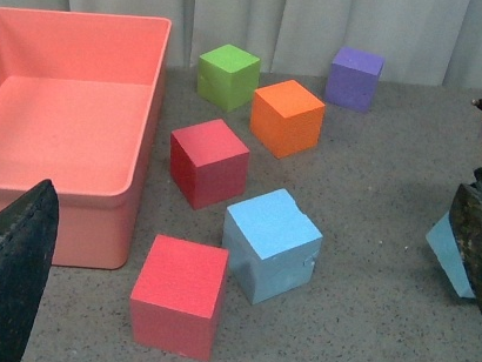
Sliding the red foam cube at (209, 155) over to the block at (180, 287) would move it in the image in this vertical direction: down.
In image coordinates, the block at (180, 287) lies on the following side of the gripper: left.
